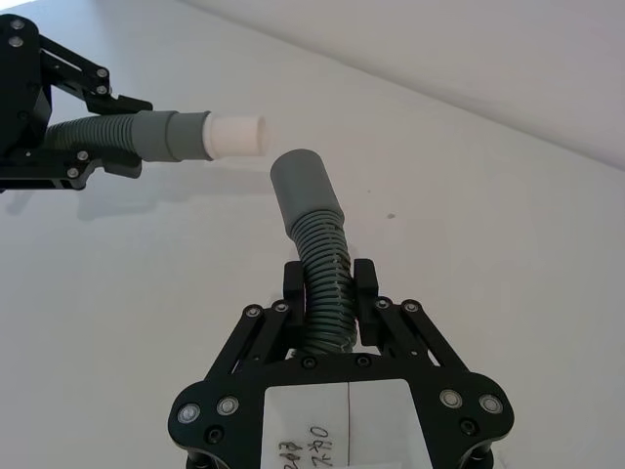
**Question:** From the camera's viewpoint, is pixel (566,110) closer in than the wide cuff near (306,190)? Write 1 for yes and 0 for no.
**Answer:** 0

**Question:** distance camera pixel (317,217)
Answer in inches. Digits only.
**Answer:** 6.7

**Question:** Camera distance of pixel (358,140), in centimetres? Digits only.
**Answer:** 31.4

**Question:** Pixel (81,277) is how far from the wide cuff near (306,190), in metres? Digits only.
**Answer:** 0.174

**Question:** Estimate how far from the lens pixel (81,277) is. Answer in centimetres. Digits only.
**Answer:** 24.9

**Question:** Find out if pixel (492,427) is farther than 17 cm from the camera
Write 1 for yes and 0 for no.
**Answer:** 0

